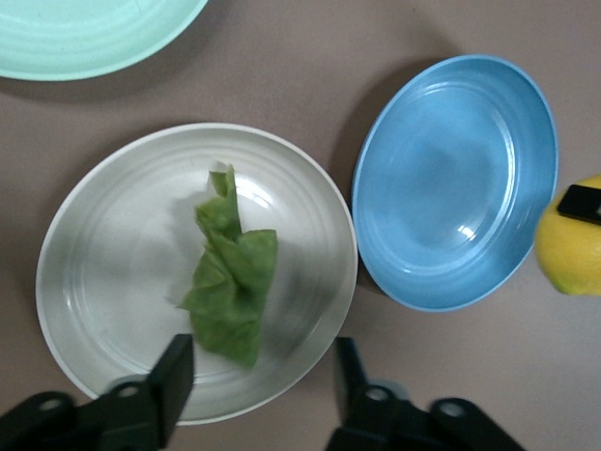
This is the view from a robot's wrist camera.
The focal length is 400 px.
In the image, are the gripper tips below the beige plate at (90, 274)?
Yes

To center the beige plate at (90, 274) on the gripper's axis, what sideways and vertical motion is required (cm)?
Left: 10.6 cm, up: 2.2 cm

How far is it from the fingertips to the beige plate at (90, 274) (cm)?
About 12.9 cm

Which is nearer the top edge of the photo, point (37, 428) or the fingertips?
The fingertips

